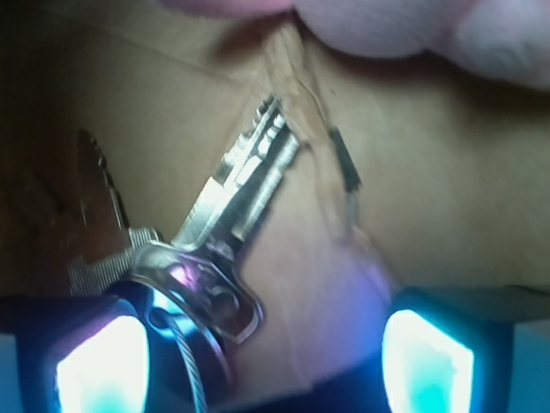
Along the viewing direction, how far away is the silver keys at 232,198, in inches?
2.8 in.
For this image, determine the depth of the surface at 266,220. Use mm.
69 mm.
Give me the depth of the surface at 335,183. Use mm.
68 mm.
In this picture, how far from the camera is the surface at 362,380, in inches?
2.5 in.
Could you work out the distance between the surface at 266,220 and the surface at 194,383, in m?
0.041 m.
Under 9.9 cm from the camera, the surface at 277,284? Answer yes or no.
Yes.
